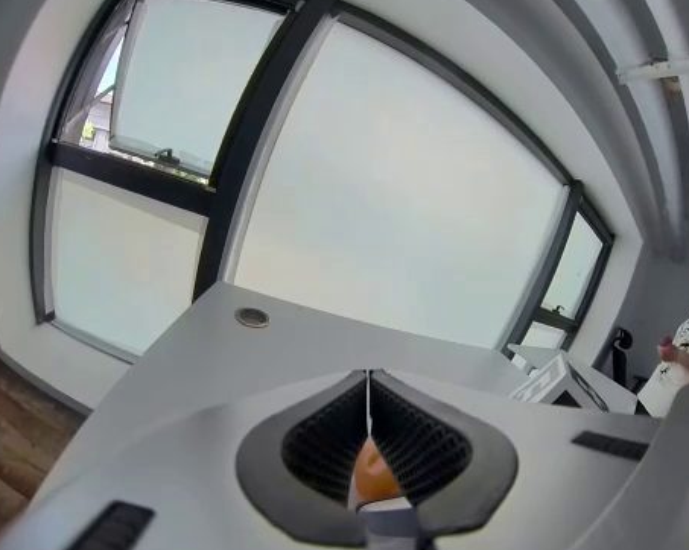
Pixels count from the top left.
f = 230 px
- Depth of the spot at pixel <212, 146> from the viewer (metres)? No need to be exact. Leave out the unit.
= 0.75
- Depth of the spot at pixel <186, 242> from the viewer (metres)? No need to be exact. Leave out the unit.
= 0.76
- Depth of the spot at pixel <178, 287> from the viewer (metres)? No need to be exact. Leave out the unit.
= 0.81
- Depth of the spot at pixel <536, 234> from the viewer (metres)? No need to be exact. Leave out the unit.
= 1.06
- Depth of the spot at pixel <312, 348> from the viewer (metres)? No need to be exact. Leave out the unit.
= 0.40
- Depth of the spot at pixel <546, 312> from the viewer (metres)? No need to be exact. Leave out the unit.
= 1.22
